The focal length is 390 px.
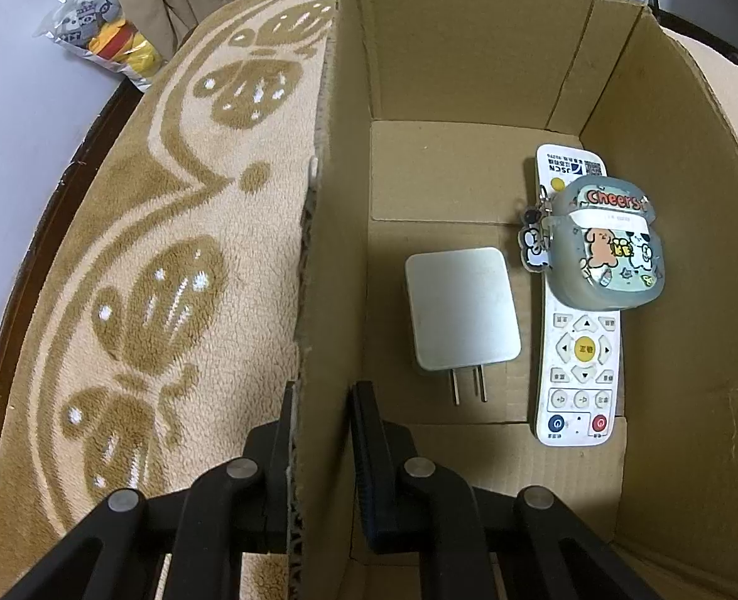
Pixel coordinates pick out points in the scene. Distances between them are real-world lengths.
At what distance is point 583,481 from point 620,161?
160mm

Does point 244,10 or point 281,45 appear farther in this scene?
point 244,10

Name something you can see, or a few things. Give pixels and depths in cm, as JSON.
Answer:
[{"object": "earbud case", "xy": [607, 255], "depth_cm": 13.0}, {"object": "white charger", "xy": [463, 311], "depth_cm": 15.7}, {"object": "remote control", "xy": [579, 349], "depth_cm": 15.5}]

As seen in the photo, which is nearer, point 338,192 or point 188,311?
point 338,192

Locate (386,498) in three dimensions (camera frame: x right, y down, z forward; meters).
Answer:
(0.004, 0.040, 0.072)

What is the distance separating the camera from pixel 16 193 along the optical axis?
2.107 ft

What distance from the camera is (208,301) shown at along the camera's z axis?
0.674 ft

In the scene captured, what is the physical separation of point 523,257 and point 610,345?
0.06 metres

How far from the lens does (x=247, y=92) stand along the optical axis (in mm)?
267

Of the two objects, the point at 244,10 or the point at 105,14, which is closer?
the point at 244,10

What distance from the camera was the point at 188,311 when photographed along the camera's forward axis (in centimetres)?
20.6

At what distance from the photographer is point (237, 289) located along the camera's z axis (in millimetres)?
205

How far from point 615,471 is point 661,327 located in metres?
0.07

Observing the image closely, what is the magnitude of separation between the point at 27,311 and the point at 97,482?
2.976 ft

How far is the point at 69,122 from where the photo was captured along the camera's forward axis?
0.73m

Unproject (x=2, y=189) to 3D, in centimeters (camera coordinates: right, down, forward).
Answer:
(-88.1, -27.2, 59.5)

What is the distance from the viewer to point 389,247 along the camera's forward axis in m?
0.19

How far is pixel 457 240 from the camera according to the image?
0.613ft
